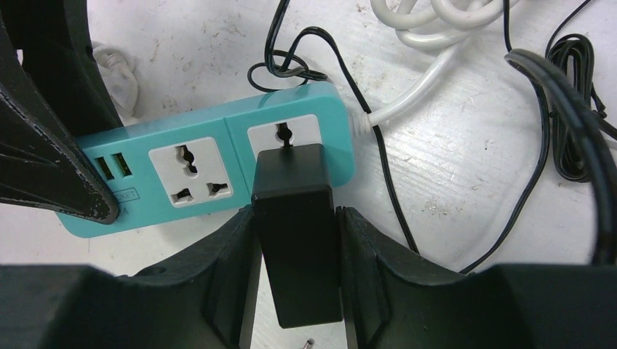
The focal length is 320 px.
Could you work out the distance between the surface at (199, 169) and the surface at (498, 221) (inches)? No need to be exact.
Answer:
approx. 6 in
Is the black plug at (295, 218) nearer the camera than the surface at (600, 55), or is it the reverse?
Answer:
the black plug at (295, 218)
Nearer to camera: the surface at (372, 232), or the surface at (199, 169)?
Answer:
the surface at (372, 232)
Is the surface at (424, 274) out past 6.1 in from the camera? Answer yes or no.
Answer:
no
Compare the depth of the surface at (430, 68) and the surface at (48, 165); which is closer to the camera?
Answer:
the surface at (48, 165)
